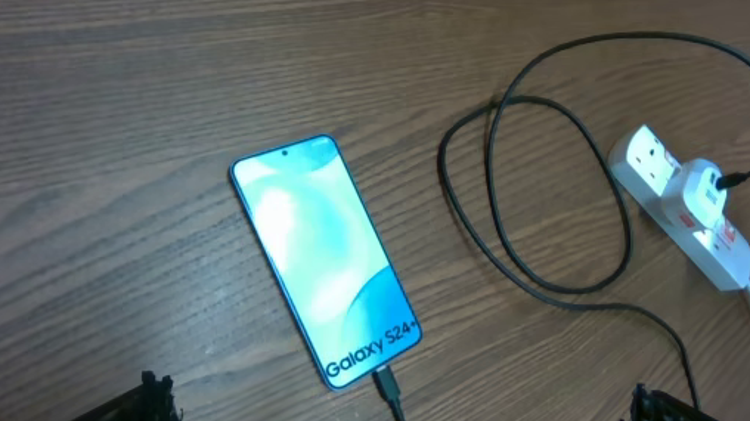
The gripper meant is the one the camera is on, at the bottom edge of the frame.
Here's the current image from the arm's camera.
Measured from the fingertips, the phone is 221 millimeters away.
